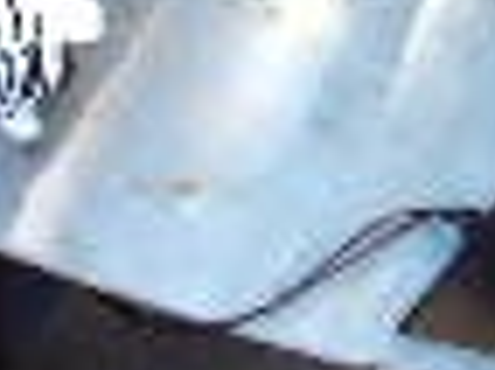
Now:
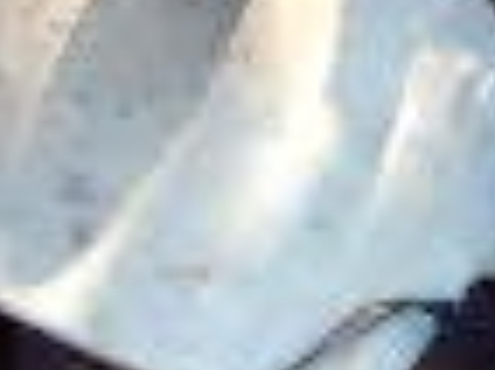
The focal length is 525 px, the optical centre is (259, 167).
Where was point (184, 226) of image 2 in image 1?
[161, 132]
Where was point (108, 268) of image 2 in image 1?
[71, 185]
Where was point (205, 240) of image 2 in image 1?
[188, 147]
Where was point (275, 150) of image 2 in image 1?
[267, 37]
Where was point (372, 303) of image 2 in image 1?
[392, 212]
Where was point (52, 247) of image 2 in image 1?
[1, 165]
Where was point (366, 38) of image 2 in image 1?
out of view
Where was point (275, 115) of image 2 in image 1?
out of view
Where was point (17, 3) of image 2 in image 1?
out of view
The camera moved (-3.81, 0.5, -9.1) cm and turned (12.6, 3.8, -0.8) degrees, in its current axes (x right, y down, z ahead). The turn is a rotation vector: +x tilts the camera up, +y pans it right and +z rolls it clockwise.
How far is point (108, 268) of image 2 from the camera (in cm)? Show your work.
Same point in image 1: (71, 185)
Lens distortion: too large to triangulate
Depth ≈ 48.9 cm
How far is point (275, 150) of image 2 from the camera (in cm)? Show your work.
Same point in image 1: (267, 37)
Lens distortion: small
Corrected for the turn = (267, 37) rotated by (-12.6, -3.8, 0.8) degrees = (233, 155)
Disparity in x = 233 − 275 = -42 px
Pixels from centre = 233 − 259 = -26 px
Depth = (focal length × move right − pixels from centre × move ahead) ÷ disparity = (525 × (-3.81) − (-26) × (-9.1)) ÷ (-42) = (-2000.25 − 236.6) ÷ (-42) = -2236.85 ÷ (-42) = 53.3 cm
